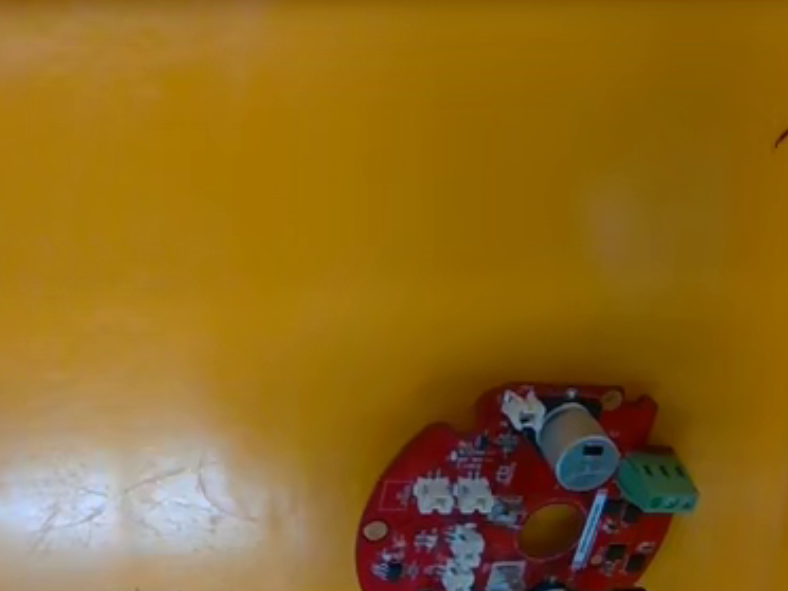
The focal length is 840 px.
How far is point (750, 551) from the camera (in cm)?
24.2
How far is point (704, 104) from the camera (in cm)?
19.5
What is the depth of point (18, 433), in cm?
21.4
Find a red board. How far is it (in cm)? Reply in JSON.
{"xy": [399, 553], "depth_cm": 21.6}
